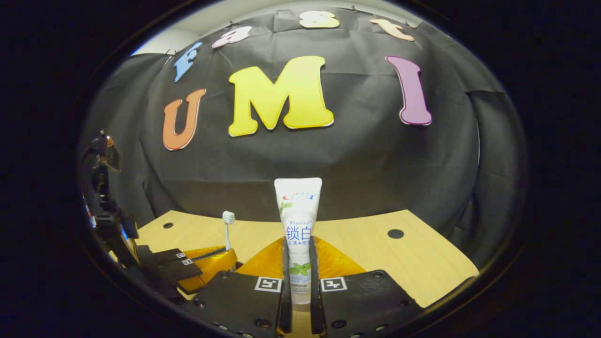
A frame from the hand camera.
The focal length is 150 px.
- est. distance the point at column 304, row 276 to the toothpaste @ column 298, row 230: 4.7cm
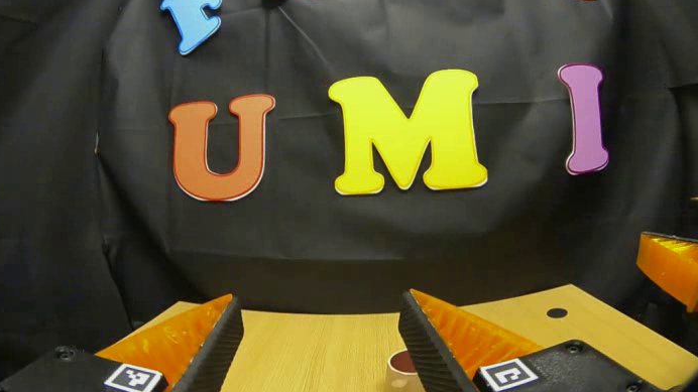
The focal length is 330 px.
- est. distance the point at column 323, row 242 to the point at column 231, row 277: 28.9cm
